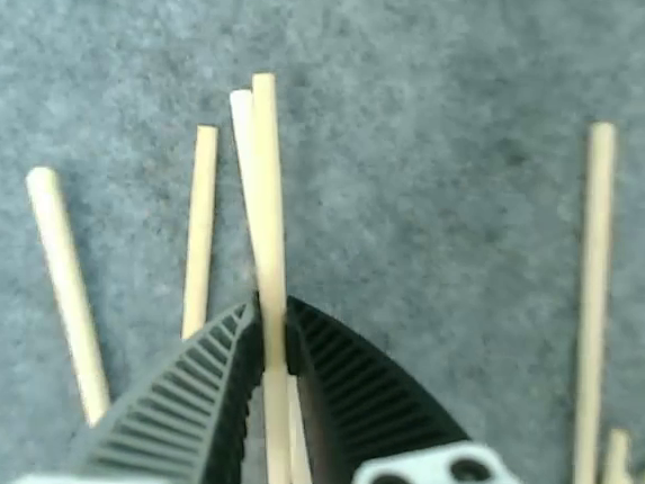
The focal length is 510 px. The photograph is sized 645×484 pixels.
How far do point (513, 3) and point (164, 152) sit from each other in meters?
0.099

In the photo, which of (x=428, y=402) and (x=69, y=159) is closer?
(x=428, y=402)

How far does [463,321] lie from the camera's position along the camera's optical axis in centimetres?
15.1

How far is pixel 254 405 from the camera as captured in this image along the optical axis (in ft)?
0.457

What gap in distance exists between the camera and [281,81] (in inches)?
5.14

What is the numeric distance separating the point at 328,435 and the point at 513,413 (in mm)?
93

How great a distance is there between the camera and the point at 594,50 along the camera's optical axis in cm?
14.3

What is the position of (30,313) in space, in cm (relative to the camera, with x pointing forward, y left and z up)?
(13.1, 7.5, -1.8)

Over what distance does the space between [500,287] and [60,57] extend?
0.431 ft

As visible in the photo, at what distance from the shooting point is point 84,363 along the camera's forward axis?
0.433 feet

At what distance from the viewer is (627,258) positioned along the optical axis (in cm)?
15.6

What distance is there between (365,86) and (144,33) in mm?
56

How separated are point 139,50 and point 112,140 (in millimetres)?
23

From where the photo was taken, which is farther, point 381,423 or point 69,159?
point 69,159

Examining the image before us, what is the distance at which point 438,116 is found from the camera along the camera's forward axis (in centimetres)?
13.9

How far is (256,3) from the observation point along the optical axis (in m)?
0.126

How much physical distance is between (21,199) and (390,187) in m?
0.094

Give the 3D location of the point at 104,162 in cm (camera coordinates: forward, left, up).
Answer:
(12.7, 5.4, 2.0)

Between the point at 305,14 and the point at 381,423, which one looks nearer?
the point at 381,423

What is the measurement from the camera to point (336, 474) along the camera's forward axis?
0.083 meters

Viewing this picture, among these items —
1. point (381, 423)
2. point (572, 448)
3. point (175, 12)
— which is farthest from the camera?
point (572, 448)

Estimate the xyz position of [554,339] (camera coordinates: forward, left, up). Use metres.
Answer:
(0.156, -0.071, -0.030)

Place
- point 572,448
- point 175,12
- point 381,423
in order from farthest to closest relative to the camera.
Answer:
point 572,448, point 175,12, point 381,423
